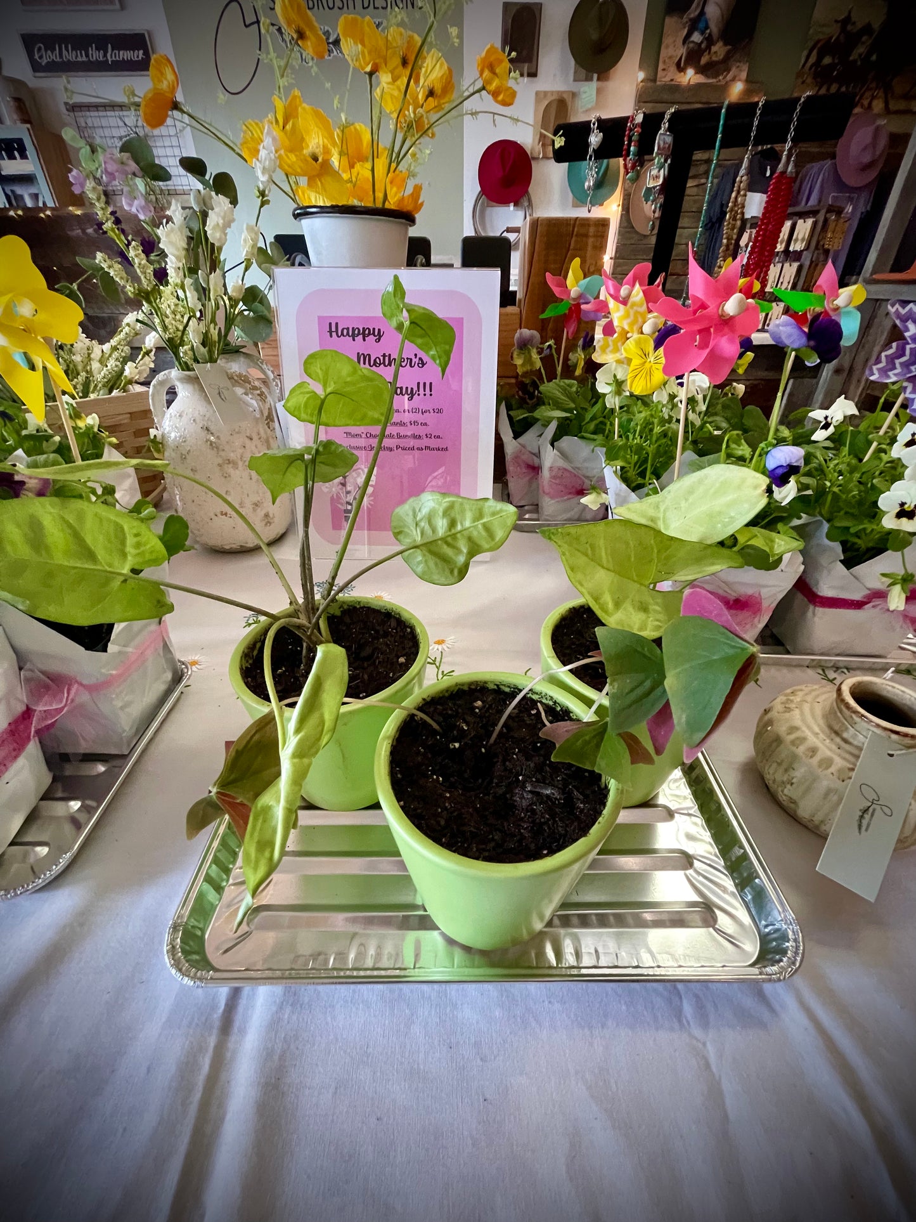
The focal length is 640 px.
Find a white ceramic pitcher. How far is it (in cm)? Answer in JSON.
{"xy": [220, 453], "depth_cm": 65.4}
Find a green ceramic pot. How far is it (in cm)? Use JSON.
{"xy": [470, 880], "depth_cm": 33.5}
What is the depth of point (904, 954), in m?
0.405
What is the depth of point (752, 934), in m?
0.416
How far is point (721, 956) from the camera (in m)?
0.405
